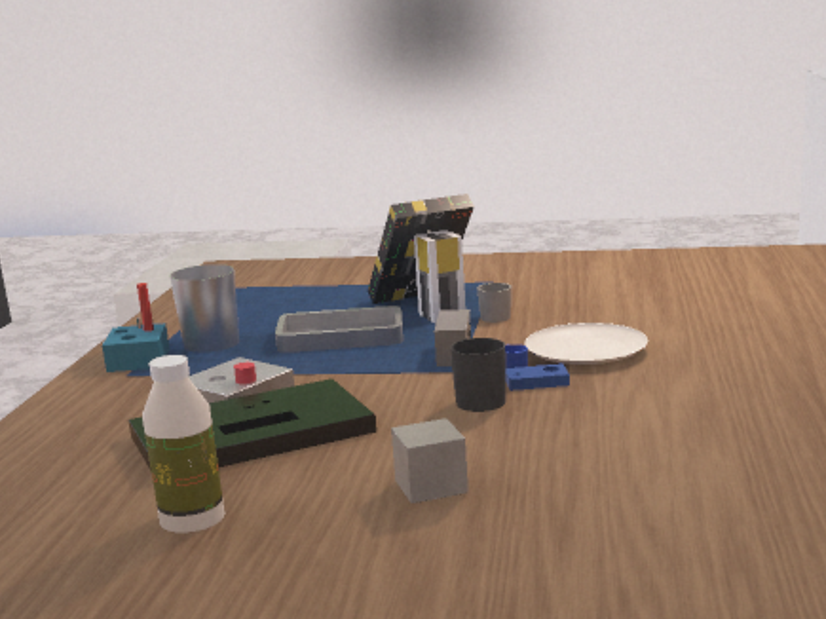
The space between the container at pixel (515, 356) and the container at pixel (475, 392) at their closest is 3.0 inches.
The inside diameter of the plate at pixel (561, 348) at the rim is 5.5 inches.
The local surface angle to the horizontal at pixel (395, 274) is 51°.
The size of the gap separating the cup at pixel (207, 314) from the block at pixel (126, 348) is 0.6 inches.
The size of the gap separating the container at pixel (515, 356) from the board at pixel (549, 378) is 1.1 inches.
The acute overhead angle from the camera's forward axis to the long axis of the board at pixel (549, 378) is 88°.
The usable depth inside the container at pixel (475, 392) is 2.3 inches.
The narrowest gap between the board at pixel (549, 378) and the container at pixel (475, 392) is 0.7 inches.
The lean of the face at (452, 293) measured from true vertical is 0°.
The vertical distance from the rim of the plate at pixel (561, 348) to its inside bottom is 0.5 inches.
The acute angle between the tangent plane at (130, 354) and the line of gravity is 1°.
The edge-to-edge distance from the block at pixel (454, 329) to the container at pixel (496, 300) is 3.3 inches.
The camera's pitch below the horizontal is 16°.
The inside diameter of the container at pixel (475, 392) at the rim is 2.1 inches.
